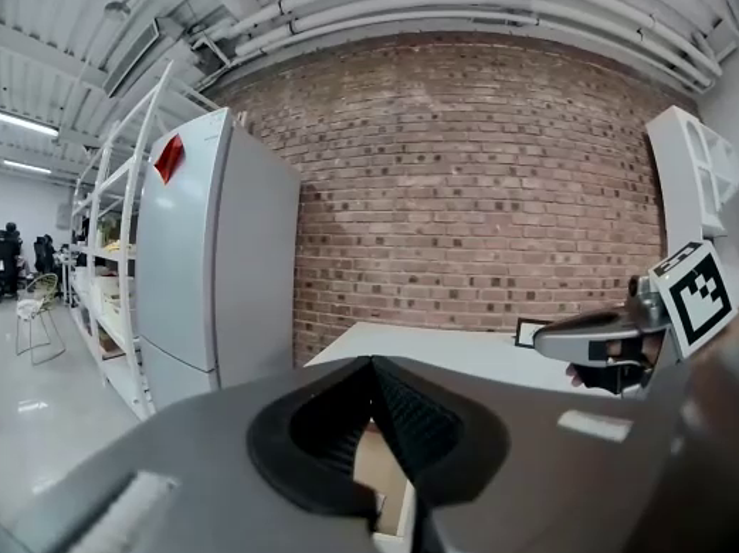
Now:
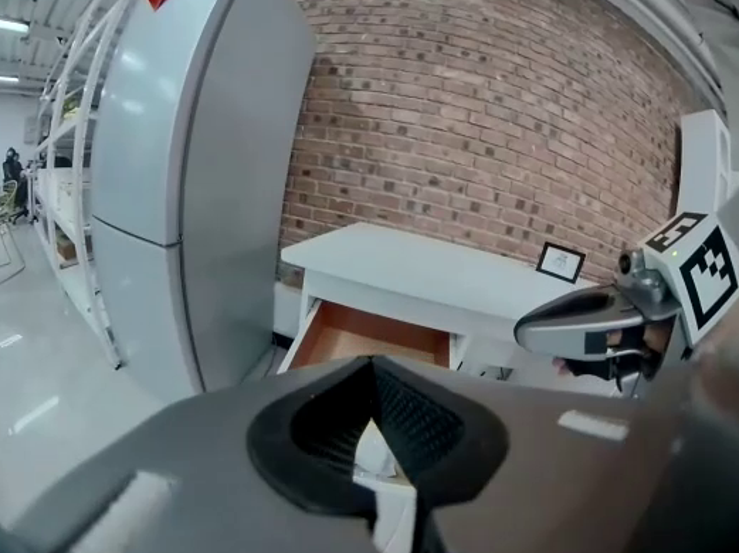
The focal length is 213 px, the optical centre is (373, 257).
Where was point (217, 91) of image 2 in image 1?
[227, 256]
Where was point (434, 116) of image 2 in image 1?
[404, 223]
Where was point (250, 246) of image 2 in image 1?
[269, 354]
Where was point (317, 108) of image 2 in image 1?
[309, 230]
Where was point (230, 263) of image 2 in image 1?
[254, 370]
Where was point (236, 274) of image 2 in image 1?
[259, 378]
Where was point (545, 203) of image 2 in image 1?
[520, 274]
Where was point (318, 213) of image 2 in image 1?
[323, 317]
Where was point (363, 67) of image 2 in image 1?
[340, 190]
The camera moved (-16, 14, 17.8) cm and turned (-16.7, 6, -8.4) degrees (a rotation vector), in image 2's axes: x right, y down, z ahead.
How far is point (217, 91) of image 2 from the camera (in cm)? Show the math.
Match in image 1: (227, 256)
Lens distortion: too large to triangulate
Depth by eye ~ 36.2 cm
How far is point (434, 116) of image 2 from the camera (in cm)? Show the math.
Match in image 1: (404, 223)
Lens distortion: too large to triangulate
Depth by eye ~ 76.4 cm
